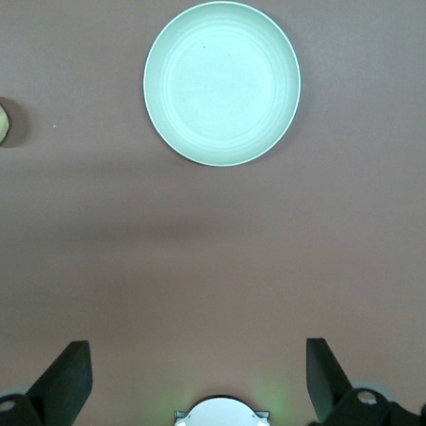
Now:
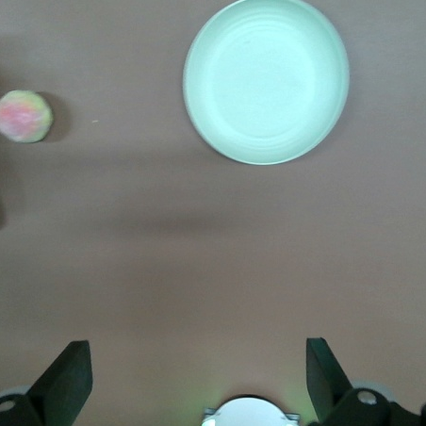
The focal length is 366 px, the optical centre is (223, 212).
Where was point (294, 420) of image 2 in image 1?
[264, 418]
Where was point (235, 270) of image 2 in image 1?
[200, 270]
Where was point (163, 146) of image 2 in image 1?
[125, 150]
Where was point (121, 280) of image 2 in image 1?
[86, 286]
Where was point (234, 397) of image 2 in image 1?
[205, 398]
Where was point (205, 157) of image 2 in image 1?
[167, 160]
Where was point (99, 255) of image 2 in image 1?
[62, 262]
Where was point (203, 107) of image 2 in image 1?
[163, 111]
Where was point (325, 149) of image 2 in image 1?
[283, 149]
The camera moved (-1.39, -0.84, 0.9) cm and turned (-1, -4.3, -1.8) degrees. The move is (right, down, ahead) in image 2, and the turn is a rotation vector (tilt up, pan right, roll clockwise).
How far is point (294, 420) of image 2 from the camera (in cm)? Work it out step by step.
Same point in image 1: (264, 418)
Lens distortion: small
Corrected for the turn = (264, 418) rotated by (1, 4.3, 1.8) degrees = (285, 413)
Disparity in x = 285 - 294 = -9 px, too small to triangulate
Depth ≈ 66.0 cm
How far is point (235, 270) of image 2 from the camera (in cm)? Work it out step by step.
Same point in image 1: (200, 270)
Lens distortion: small
Corrected for the turn = (200, 270) rotated by (1, 4.3, 1.8) degrees = (226, 263)
Disparity in x = 226 - 235 = -9 px, too small to triangulate
Depth ≈ 59.9 cm
